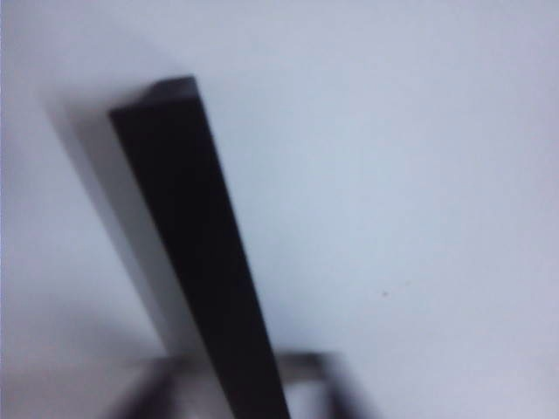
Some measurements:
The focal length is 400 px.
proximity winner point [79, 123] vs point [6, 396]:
Point [79, 123]
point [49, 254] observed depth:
9.0 cm
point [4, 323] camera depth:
9.8 cm
